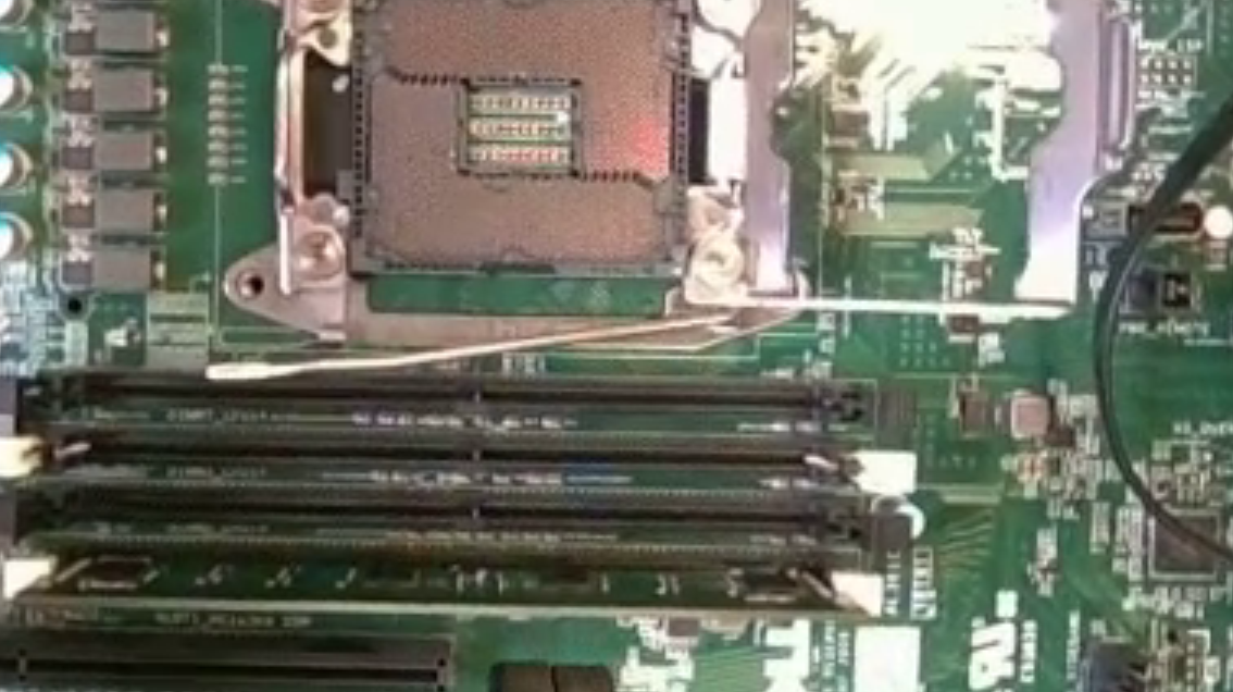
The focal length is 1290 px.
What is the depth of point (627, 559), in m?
0.228
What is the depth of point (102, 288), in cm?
22.9
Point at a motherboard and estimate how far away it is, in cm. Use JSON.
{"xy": [546, 226], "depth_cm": 22.6}
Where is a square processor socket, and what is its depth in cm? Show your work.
Position in the image: (517, 106)
Edges: (358, 122), (687, 132)
Span in the image = √((687 − 358)² + (132 − 122)²) = 329 px
Physical span ≈ 5.7 cm
Distance from the camera = focal length × physical span ÷ span in the image = 1290 × 5.7 ÷ 329 = 22.3 cm
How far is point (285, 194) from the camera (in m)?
0.223
